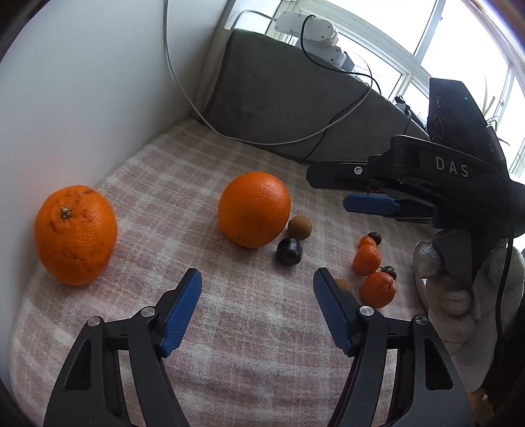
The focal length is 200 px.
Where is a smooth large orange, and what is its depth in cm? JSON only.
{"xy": [254, 203], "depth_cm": 15.8}
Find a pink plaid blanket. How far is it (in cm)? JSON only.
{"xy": [258, 358], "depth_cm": 11.9}
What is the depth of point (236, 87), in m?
0.298
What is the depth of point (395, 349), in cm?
15.0
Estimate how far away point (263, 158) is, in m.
0.322
